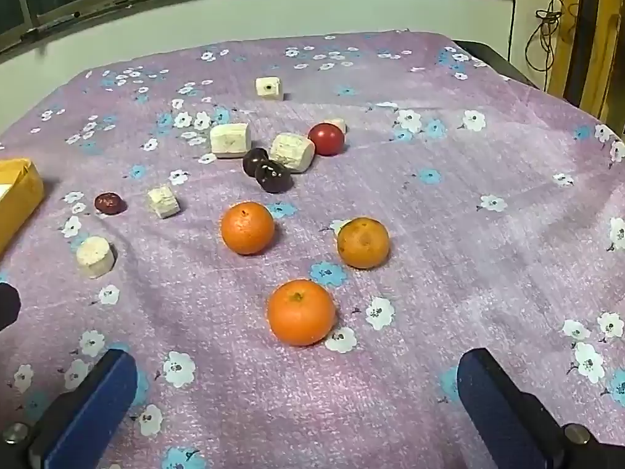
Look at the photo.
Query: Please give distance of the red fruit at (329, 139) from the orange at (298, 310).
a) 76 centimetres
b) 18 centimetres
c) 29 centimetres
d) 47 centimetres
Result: b
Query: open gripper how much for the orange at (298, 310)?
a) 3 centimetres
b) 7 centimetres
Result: a
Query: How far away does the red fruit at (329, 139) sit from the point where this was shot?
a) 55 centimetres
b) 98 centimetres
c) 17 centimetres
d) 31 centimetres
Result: d
